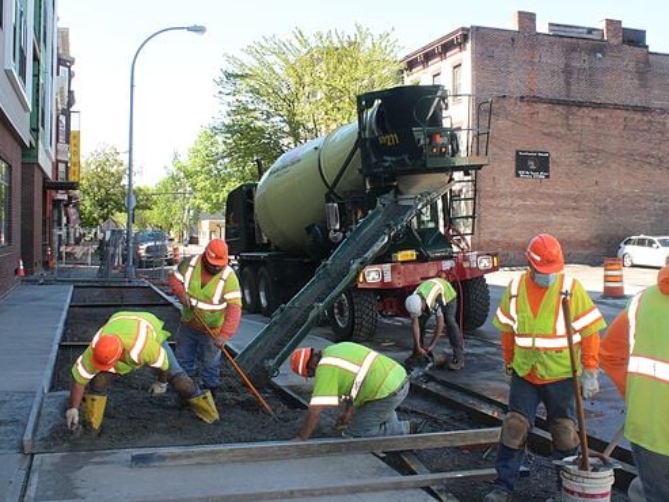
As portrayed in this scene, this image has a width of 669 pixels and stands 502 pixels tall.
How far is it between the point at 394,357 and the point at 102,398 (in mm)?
4876

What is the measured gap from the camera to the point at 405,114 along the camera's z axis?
10.9m

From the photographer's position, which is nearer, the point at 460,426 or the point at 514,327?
the point at 514,327

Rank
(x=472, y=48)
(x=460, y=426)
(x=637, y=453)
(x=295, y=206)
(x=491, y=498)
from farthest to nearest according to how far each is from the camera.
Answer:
(x=472, y=48) → (x=295, y=206) → (x=460, y=426) → (x=491, y=498) → (x=637, y=453)

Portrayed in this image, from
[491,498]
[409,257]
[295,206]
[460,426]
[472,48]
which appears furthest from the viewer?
[472,48]

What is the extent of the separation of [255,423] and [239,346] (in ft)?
14.9

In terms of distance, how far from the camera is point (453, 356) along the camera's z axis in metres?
9.33

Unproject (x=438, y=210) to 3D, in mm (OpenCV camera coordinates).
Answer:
(1654, -634, 11956)

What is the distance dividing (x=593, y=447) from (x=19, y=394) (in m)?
5.21

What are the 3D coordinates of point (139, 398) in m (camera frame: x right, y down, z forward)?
(-1.93, 1.46, 7.47)

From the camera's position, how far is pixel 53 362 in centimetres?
874

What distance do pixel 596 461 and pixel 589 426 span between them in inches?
106

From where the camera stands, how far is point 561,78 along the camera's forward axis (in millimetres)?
38521

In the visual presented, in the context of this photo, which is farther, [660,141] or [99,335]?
[660,141]

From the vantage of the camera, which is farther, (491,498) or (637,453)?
(491,498)

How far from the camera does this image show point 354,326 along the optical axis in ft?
36.0

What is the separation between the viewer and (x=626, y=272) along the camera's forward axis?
31288mm

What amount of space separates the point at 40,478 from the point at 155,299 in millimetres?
12798

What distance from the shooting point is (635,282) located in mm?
24330

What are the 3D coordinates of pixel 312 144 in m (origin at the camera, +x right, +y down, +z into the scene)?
(-0.38, -1.86, 13.18)

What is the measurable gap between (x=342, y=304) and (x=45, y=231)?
28056 mm

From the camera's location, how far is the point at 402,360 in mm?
9838

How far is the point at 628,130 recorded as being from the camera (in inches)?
1545
